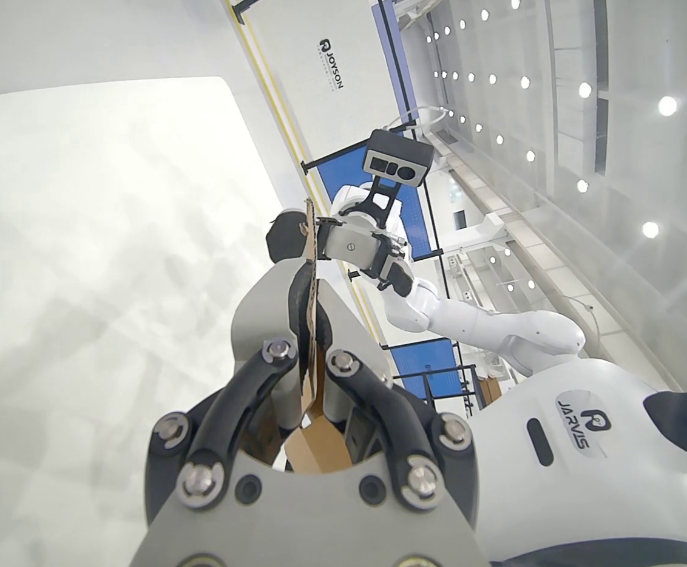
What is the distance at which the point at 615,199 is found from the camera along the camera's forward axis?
4027 millimetres

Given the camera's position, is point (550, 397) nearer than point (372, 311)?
Yes

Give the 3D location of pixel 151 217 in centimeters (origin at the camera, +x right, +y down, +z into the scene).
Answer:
(-23.1, -8.0, 32.6)

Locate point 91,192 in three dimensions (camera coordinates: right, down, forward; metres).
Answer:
(-0.249, -0.091, 0.257)

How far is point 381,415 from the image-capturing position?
73 millimetres

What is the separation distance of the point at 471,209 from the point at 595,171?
246.1 cm

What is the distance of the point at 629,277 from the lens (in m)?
4.136

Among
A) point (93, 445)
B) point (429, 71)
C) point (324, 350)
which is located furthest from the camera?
point (429, 71)

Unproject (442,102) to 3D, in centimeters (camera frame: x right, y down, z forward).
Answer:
(226.0, -410.6, 671.1)

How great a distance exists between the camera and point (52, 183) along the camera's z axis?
0.222m

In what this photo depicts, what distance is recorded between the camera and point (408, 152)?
28.7 centimetres

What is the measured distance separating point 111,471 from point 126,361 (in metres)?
0.095

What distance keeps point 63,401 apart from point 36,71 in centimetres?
115.8

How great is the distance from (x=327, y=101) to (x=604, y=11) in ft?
11.538

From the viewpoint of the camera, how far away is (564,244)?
17.025ft

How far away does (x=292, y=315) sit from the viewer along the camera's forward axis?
105 millimetres

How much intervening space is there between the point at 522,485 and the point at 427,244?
2.982 m

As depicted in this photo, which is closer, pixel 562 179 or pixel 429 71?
pixel 562 179

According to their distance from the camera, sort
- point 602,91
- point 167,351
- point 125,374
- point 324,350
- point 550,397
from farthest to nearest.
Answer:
1. point 602,91
2. point 550,397
3. point 167,351
4. point 125,374
5. point 324,350

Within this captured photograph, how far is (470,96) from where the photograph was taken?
6.329m

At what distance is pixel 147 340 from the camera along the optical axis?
11.24 inches

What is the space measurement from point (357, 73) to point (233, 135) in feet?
8.254

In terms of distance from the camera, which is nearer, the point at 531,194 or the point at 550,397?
the point at 550,397
